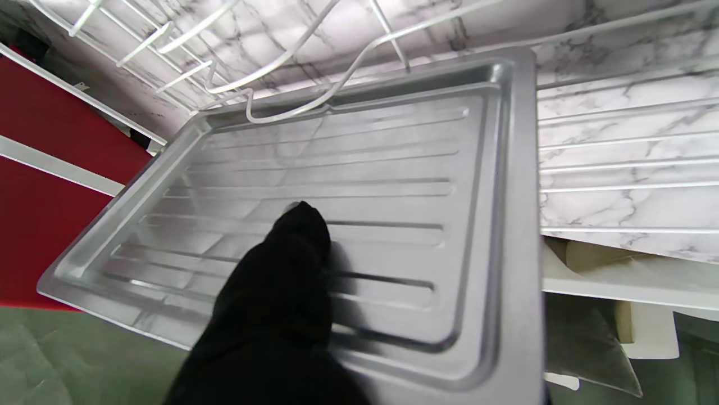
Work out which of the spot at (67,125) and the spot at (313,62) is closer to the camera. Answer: The spot at (313,62)
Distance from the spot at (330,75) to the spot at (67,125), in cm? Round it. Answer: About 23 centimeters
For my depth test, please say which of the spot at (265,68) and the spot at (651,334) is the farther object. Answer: The spot at (651,334)
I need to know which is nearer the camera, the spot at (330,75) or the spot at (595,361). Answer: The spot at (330,75)
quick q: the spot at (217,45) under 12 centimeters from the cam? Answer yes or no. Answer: No
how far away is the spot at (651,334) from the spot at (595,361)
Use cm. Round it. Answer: About 13 centimeters
